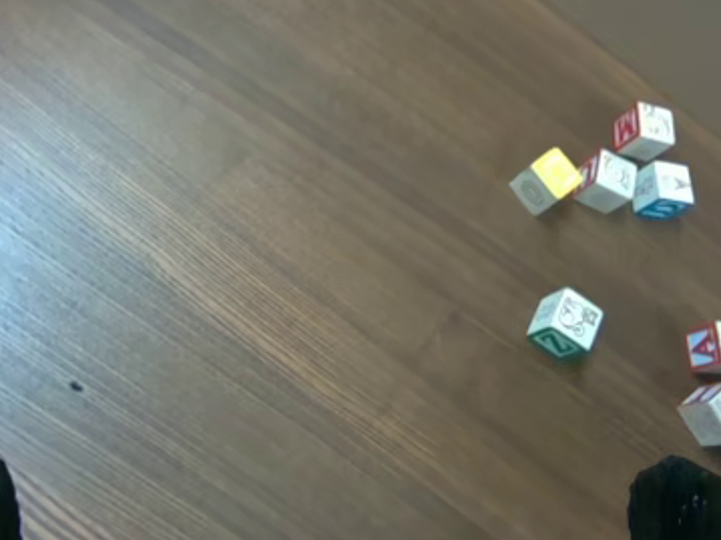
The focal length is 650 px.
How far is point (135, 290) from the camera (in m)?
0.366
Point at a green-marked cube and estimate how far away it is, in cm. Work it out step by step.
Position in the image: (569, 318)
Opposite edges: (551, 354), (580, 296)
Span in the image = √((580 - 551)² + (354 - 296)²) = 65 px
Real span ≈ 4.1 cm
Distance from the camera = focal length × real span / span in the image = 650 × 4.1 / 65 = 41.0 cm
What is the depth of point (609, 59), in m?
0.537
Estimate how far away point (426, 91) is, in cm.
47.1
